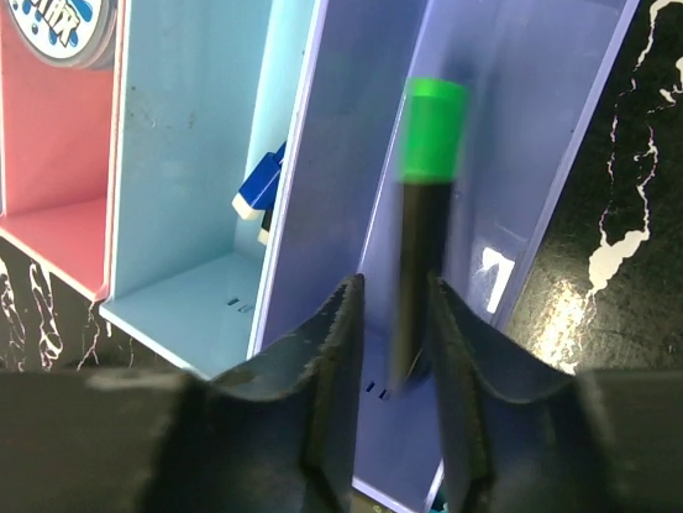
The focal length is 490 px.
Input: Is the green-and-black marker at x=435, y=101 right of the gripper or left of it?
Output: Right.
Input: Robot self-check: advance 8.7 cm in gripper direction; still short of the green-and-black marker at x=435, y=101? Return a boolean.
Output: False
